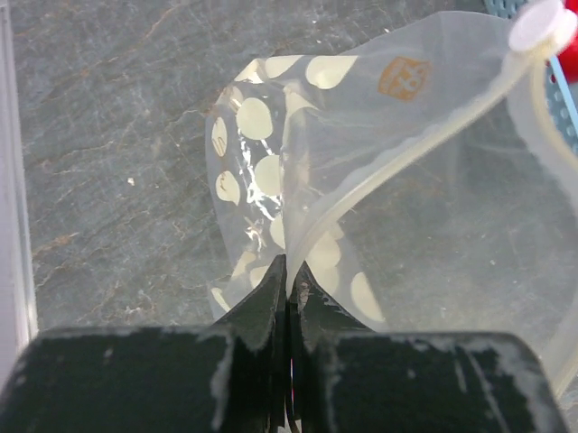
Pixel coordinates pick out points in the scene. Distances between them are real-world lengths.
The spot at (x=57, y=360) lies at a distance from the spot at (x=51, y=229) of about forty-eight centimetres.
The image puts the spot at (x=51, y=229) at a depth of forty-three centimetres.
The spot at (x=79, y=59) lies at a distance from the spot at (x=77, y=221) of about twenty centimetres.
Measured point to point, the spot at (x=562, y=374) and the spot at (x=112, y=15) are sixty-three centimetres apart.
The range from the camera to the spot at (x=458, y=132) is thirty-five centimetres.
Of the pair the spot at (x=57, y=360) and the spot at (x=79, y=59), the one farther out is the spot at (x=79, y=59).
